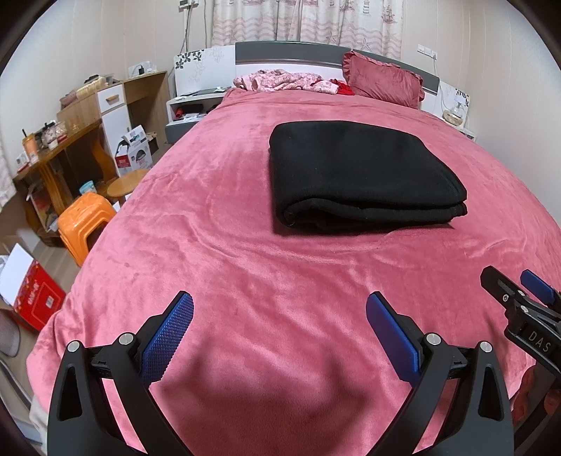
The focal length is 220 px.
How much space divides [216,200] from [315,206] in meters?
0.152

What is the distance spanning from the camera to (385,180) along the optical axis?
23.9 cm

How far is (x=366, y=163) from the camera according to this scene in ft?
0.859

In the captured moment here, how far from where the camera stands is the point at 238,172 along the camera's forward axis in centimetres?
35.2

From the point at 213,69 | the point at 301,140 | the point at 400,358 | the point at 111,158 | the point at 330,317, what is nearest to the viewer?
the point at 400,358

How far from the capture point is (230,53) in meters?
1.226

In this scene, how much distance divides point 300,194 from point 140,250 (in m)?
0.211

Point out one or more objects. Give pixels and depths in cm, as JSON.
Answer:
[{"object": "black pants", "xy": [361, 172], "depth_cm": 24.5}, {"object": "pink blanket", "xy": [217, 253], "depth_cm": 23.5}]

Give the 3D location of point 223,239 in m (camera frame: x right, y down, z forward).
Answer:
(-0.068, 0.008, 0.247)

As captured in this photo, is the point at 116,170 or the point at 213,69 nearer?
the point at 116,170

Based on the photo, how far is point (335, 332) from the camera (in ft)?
0.574

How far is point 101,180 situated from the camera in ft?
3.192

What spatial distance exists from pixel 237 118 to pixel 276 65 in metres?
1.188

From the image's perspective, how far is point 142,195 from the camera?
32.3 centimetres

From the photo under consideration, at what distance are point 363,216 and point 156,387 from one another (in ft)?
0.904

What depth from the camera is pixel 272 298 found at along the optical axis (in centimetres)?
19.9

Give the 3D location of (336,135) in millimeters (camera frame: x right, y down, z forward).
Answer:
(88, -155, 310)

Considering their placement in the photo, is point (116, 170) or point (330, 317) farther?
point (116, 170)
